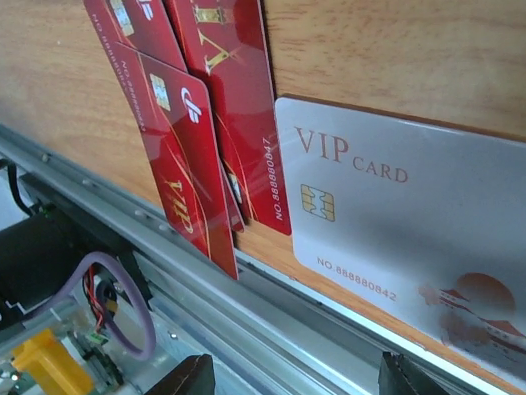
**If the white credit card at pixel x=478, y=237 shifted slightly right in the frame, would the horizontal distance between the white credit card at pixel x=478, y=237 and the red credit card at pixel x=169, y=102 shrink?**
no

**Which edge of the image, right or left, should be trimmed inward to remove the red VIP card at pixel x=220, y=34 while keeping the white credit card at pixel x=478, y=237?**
left

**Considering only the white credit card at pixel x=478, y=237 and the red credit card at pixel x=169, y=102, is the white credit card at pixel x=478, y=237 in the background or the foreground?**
the foreground

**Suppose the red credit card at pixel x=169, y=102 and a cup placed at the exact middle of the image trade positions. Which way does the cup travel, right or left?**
left

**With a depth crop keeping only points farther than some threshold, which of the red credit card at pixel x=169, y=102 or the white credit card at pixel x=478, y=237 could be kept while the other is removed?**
the red credit card

